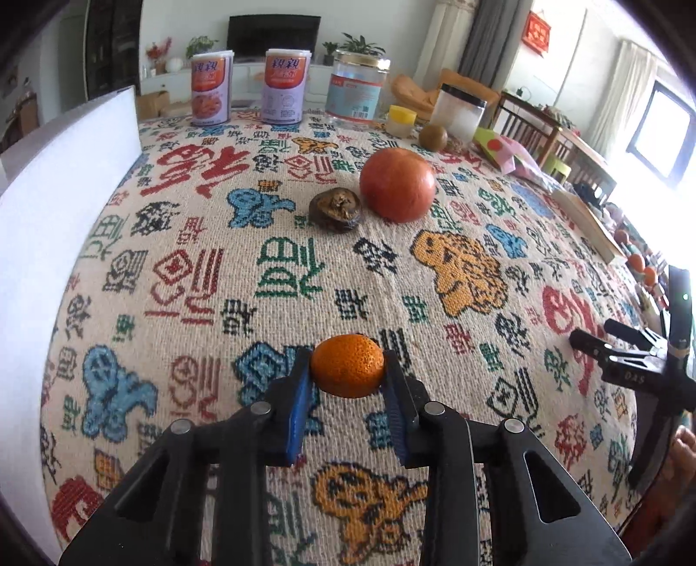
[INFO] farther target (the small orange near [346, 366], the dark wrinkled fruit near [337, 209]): dark wrinkled fruit
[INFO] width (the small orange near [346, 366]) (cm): 3
